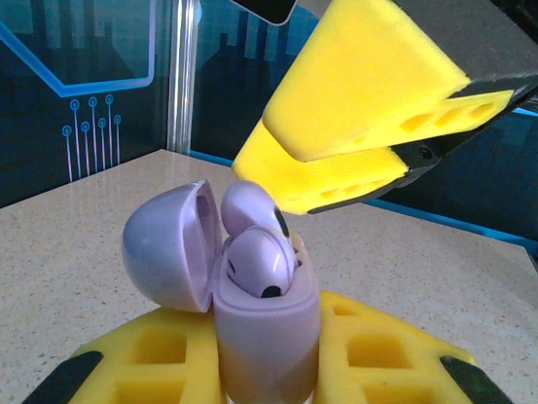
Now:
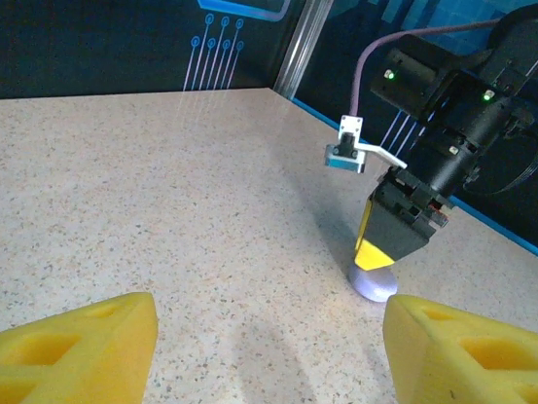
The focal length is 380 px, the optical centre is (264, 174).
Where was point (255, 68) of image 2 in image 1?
[141, 135]
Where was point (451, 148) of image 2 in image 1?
hidden
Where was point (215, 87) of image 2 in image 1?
[105, 166]
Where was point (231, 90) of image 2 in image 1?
[122, 164]
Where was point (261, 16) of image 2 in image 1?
[129, 85]
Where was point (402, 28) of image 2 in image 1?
[265, 60]
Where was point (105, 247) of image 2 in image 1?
[3, 399]
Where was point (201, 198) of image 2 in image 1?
[110, 294]
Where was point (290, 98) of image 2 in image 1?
[187, 153]
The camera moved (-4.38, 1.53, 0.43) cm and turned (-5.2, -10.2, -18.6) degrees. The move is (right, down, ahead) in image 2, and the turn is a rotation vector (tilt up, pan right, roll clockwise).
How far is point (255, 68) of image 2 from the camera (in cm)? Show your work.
In image 1: (141, 135)
Lens distortion: small
Corrected for the turn = (141, 135) rotated by (5.2, 10.2, 18.6) degrees = (234, 76)
Disparity in x = 234 - 255 = -21 px
Pixels from centre = 234 - 264 = -30 px
Depth = (focal length · move right - pixels from centre · move ahead) / disparity = (380 · (-4.38) - (-30) · 0.43) / (-21) = (-1664.4 - (-12.9)) / (-21) = -1651.5 / (-21) = 78.6 cm
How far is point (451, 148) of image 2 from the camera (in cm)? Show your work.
In image 1: hidden, so can't triangulate
Estimated depth ≈ 34.1 cm
